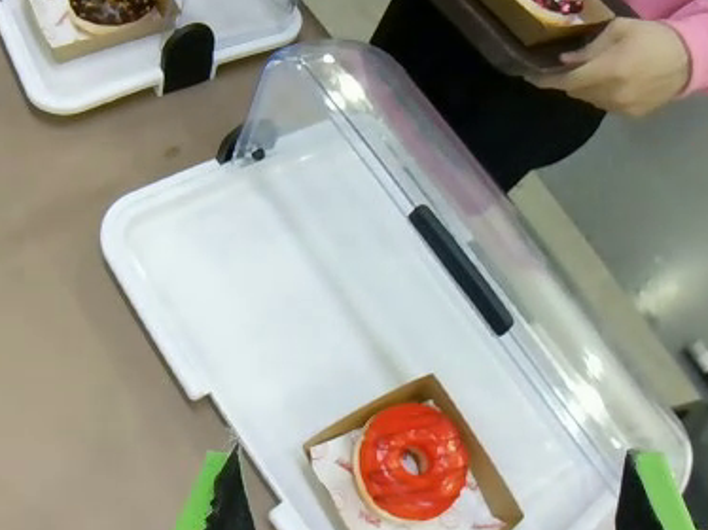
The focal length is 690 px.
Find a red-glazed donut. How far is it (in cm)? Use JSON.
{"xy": [411, 428], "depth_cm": 52.4}
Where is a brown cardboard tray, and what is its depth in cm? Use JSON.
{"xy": [421, 390], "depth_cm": 55.2}
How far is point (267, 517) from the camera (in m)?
0.489
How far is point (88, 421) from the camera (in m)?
0.468
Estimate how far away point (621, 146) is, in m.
2.388
